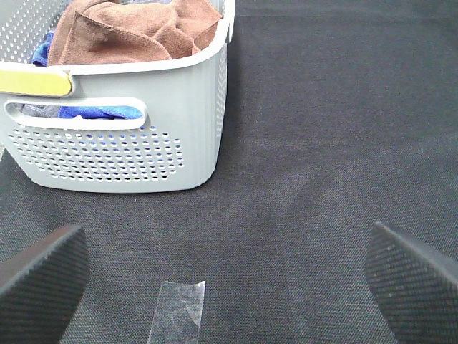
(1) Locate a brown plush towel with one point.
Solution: <133, 29>
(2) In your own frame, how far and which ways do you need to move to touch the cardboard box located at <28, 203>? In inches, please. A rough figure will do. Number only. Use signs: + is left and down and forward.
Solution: not found
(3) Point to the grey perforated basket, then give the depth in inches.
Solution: <129, 153>, 14 in
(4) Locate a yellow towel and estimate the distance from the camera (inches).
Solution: not in view
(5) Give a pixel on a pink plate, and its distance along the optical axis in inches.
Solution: no pink plate visible
